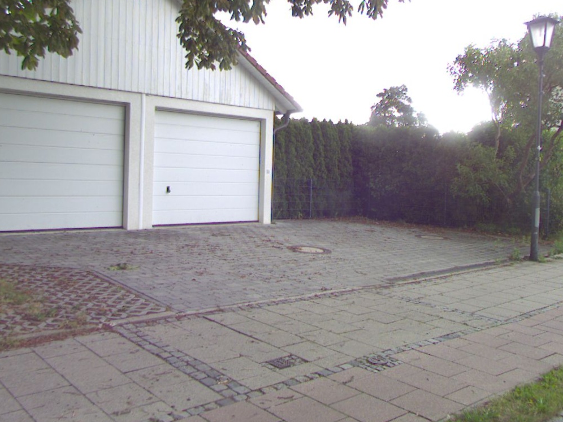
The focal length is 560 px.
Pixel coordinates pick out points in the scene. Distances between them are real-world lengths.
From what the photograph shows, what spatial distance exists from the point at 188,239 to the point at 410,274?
372cm

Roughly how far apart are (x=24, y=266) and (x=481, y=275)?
6.33m

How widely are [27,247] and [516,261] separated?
7.98m

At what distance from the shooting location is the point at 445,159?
49.5ft

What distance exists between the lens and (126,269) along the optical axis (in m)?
6.93

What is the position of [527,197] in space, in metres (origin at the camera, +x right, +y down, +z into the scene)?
(6.06, -0.34, 14.20)

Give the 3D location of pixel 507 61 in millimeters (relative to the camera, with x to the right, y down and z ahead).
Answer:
(5002, -3183, 12562)

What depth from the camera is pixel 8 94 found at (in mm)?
8863

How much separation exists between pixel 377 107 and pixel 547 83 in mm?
41589

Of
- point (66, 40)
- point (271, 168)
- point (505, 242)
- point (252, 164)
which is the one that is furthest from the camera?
point (271, 168)

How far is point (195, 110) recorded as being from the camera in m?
11.3

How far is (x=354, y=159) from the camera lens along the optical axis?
17149 mm

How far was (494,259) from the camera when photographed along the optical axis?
984cm

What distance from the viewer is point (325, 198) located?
15.9 m

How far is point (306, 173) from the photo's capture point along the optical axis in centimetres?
1541

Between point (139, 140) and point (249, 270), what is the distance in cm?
420

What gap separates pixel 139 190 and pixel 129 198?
0.24 metres

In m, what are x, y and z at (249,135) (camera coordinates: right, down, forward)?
(-0.72, -1.62, 12.40)

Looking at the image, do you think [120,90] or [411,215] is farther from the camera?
[411,215]

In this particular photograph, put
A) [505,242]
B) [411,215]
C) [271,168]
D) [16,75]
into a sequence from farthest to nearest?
[411,215], [271,168], [505,242], [16,75]

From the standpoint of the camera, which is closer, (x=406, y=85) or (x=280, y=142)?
(x=280, y=142)

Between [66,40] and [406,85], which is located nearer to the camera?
[66,40]

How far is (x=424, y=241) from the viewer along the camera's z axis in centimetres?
1154
